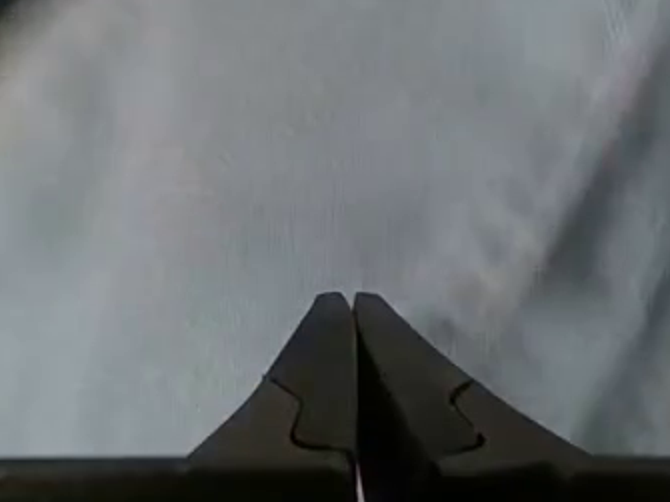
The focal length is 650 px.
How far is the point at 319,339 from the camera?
0.283 feet

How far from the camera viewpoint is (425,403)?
0.232 feet

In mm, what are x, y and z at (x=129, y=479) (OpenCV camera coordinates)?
(-11, 12, 34)

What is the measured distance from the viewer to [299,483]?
0.035 meters

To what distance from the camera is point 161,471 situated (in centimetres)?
3.5

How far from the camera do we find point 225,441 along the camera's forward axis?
0.200ft

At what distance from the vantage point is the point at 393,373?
0.078 meters

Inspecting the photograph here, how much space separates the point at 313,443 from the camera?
6.1 cm

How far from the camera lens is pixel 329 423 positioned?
0.214ft

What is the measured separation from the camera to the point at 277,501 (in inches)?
1.36
